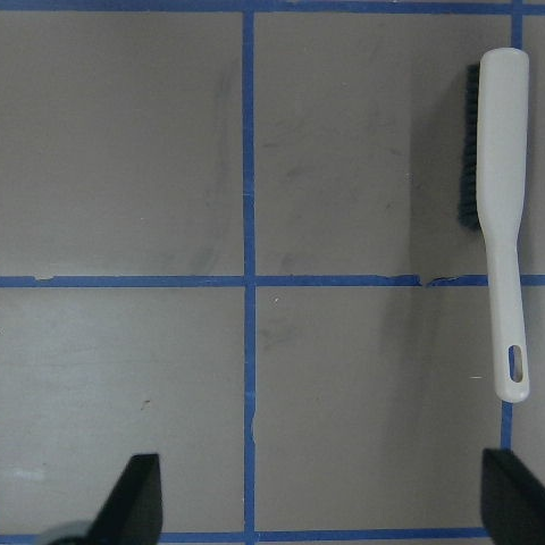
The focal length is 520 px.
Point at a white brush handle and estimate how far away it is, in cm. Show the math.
Location: (505, 67)
Edge pixels: (502, 49), (502, 399)
Apparent size = 399 - 49 = 350 px
Physical size ≈ 27.2 cm
Depth = focal length * physical size / apparent size = 520 * 27.2 / 350 = 40.4 cm
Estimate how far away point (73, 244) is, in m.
0.465
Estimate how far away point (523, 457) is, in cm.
49.2
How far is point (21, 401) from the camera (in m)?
0.473
